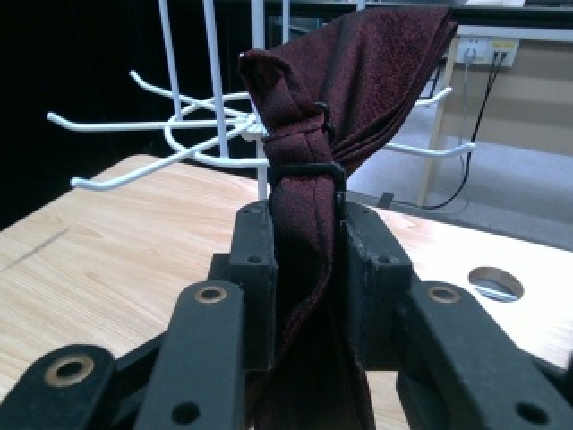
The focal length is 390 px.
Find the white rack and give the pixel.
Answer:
[190, 135]

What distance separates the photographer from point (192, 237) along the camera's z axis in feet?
1.49

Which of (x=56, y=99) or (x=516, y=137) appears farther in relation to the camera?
(x=516, y=137)

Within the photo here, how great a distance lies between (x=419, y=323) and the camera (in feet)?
0.22

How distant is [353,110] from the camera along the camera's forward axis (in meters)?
0.11

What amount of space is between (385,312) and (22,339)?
14.70 inches

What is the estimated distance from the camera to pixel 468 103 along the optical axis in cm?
140.1

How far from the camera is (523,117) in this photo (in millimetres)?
1362

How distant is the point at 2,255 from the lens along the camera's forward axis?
0.43m

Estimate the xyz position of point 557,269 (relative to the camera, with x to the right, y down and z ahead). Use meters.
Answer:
(0.274, 0.055, 0.401)

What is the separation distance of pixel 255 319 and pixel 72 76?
1.39m

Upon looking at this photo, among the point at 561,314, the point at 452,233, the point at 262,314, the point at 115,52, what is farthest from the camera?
the point at 115,52

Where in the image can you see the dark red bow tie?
[342, 99]

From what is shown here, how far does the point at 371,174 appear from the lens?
188.1cm

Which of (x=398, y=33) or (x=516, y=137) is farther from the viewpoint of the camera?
(x=516, y=137)

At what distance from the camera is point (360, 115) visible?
0.11 meters

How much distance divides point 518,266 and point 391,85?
370mm

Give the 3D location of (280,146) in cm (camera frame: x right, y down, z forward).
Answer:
(-0.2, -1.8, 10.0)

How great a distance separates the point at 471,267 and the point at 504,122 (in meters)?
1.21
